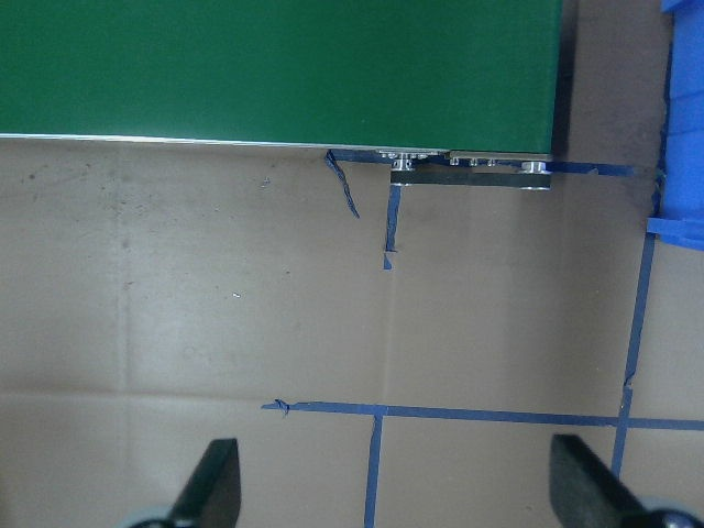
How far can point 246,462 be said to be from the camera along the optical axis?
50.2cm

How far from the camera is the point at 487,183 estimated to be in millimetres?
400

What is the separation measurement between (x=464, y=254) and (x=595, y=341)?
0.151 metres

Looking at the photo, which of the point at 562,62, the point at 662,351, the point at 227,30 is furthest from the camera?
the point at 662,351

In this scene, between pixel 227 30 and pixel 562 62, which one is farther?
pixel 562 62

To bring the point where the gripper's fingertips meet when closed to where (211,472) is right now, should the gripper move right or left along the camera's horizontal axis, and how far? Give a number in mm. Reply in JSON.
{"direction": "left", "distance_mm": 46}

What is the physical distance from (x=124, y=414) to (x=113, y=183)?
22.1cm

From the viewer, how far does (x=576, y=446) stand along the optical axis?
0.443ft

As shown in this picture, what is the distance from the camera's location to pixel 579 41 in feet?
1.459

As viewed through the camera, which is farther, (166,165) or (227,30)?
(166,165)

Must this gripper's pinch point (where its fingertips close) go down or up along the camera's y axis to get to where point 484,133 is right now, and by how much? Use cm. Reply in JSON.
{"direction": "up", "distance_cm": 15.7}

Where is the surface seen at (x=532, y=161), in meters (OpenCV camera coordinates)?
(0.136, -0.078, 0.389)

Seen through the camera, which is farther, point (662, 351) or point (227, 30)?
point (662, 351)

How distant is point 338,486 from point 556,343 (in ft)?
0.832

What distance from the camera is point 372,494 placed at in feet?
1.662

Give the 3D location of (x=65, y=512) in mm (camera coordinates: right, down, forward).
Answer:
(-290, 249, 510)

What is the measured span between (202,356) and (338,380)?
0.428ft

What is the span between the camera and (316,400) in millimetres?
493

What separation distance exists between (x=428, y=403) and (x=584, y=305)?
0.174 meters

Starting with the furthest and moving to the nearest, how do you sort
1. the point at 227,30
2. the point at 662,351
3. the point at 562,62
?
the point at 662,351 > the point at 562,62 > the point at 227,30

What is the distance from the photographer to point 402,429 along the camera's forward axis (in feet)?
1.631

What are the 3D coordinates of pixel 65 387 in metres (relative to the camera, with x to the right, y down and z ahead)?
(-0.278, 0.119, 0.491)

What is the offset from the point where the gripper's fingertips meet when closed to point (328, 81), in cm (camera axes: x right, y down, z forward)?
(-3.1, -19.5, 22.5)

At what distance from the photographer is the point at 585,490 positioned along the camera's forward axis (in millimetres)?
123

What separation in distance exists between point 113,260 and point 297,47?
256 millimetres

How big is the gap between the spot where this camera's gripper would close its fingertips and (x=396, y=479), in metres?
0.379

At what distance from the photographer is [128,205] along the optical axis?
1.528 ft
